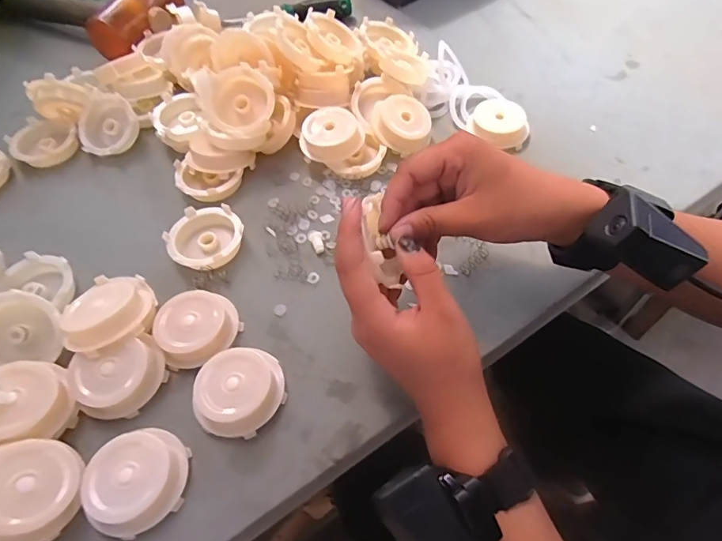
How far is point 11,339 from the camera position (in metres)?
0.323

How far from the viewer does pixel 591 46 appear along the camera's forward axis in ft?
1.640

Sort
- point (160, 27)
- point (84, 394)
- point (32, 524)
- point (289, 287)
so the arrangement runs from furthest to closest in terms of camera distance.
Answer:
point (160, 27) > point (289, 287) > point (84, 394) > point (32, 524)

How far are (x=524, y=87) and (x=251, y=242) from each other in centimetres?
32.7

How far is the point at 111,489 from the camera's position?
265 millimetres

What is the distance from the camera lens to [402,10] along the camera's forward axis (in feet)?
1.868

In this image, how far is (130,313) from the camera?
0.317m

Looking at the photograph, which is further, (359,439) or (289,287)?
(289,287)

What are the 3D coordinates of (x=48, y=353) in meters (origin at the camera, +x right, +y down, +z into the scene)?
(-0.216, 0.058, 0.335)

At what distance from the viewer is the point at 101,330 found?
1.009 ft

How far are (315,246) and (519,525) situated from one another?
0.240 metres

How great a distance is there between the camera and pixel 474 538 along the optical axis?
0.723 feet

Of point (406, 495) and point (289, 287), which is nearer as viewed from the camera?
point (406, 495)

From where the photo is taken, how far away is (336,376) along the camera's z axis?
312 millimetres

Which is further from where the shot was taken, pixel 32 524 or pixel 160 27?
pixel 160 27

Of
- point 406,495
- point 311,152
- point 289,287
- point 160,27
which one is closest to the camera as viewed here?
point 406,495

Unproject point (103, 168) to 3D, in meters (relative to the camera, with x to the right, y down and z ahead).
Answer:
(-0.242, -0.096, 0.452)

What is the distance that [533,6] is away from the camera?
55.2 centimetres

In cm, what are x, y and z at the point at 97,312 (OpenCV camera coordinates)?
(-17.1, 2.8, 31.3)

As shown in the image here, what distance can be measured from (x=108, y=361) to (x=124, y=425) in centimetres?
4.2

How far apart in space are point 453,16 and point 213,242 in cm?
41.9

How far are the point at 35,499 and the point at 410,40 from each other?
495 millimetres

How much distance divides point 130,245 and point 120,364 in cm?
13.7
